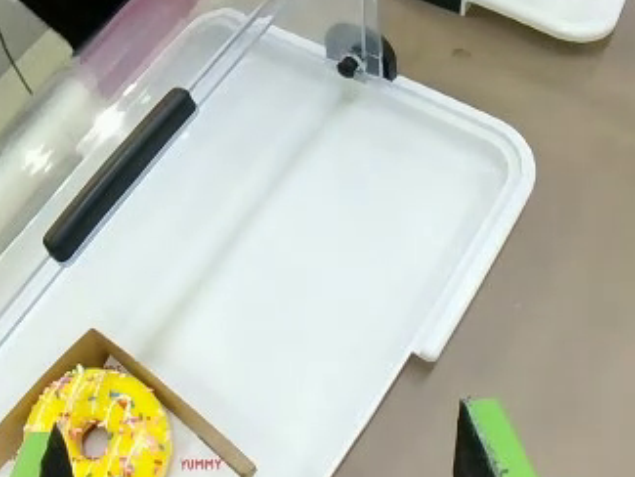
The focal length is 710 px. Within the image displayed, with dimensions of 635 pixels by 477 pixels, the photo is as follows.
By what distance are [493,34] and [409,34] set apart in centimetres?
7.2

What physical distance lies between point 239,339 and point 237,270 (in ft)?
0.161

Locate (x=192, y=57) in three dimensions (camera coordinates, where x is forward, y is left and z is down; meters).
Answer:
(0.326, 0.059, -0.086)

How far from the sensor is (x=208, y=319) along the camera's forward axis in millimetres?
464

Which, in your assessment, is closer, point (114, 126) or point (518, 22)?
point (114, 126)

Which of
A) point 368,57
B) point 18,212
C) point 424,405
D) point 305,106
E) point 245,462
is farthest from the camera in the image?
point 305,106

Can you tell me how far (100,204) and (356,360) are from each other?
21.8cm

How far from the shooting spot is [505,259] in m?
0.475

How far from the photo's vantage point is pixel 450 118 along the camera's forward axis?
501mm

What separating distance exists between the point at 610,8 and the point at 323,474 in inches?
16.90

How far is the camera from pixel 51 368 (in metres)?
0.421

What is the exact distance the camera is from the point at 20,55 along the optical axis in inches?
70.83

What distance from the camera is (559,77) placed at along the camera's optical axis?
54.3 cm

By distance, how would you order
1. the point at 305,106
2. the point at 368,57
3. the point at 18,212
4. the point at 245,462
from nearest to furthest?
the point at 18,212 → the point at 245,462 → the point at 368,57 → the point at 305,106

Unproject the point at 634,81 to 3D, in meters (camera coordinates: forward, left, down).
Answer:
(0.537, -0.264, -0.127)

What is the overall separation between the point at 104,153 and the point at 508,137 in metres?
0.298

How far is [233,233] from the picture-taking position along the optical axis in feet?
1.615

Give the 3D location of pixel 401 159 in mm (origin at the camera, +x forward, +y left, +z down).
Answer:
(510, -62, -57)

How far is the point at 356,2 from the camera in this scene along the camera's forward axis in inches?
17.37

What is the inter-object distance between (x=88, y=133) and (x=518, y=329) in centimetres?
29.8

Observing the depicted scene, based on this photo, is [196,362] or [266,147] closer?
[196,362]

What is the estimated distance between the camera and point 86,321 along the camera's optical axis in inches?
18.41

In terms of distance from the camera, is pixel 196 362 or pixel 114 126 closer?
pixel 114 126
